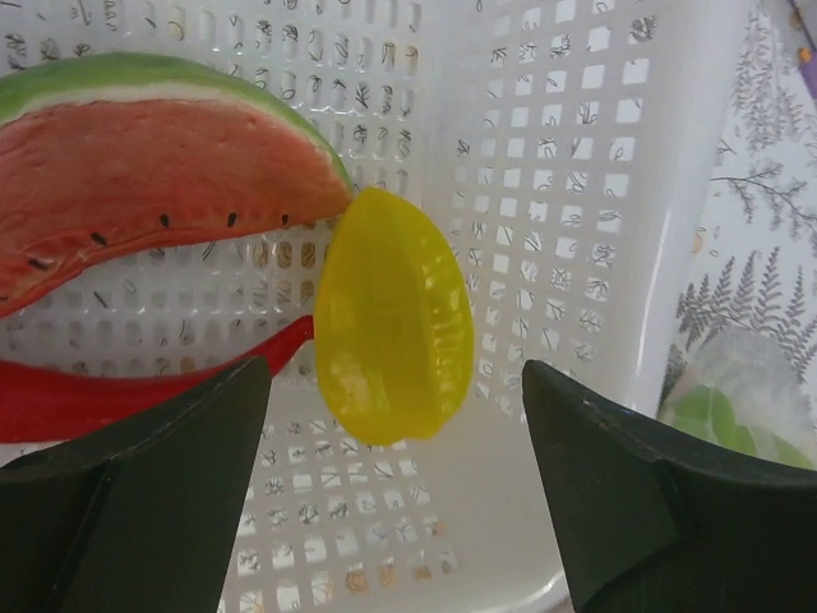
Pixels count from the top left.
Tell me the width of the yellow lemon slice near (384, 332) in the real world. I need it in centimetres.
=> Roughly 5.7 centimetres.
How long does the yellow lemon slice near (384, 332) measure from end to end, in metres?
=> Roughly 0.093 metres.
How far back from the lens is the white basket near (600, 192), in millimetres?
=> Roughly 151 millimetres.
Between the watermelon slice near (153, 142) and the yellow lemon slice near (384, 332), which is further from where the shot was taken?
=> The yellow lemon slice.
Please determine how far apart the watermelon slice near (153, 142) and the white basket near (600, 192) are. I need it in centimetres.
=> Roughly 13.2 centimetres.
